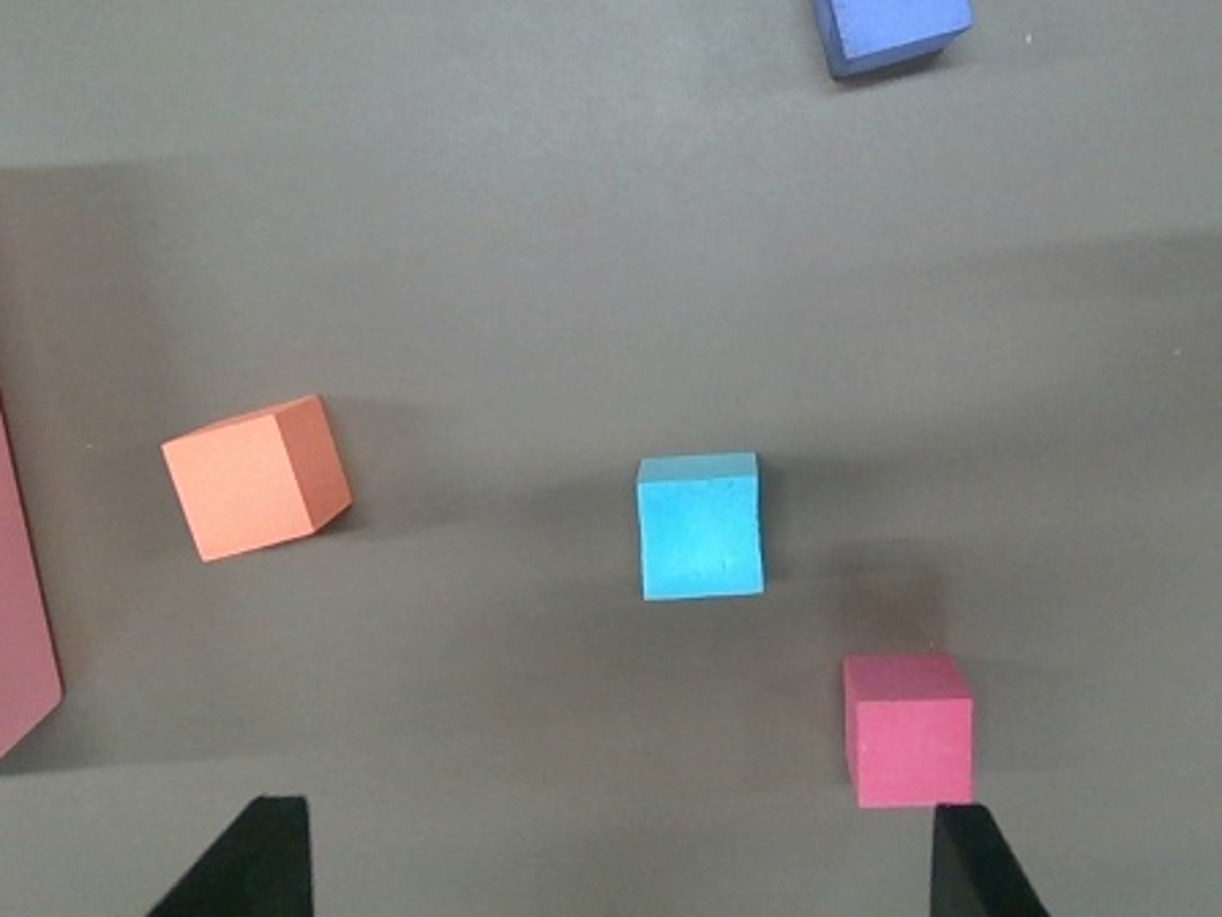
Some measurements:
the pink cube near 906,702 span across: 6.2 centimetres
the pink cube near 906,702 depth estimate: 52.4 centimetres
